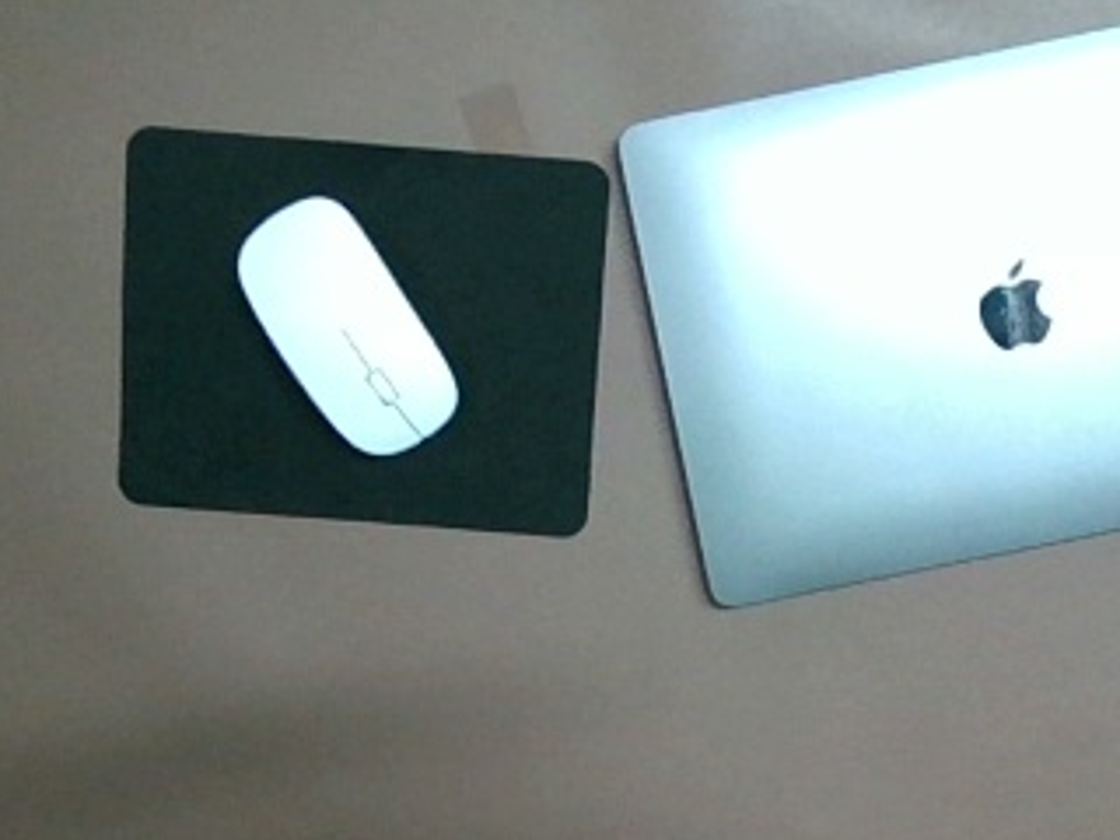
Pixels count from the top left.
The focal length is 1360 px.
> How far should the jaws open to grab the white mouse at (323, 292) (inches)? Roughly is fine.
Best guess: 2 in.
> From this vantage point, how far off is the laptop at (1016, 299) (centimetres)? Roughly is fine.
59 cm.
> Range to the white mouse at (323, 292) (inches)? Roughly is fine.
Approximately 22 in.
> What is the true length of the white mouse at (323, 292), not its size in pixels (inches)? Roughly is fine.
I'd put the white mouse at (323, 292) at 4 in.
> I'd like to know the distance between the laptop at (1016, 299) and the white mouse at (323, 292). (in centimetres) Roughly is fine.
It comes to 29 cm.
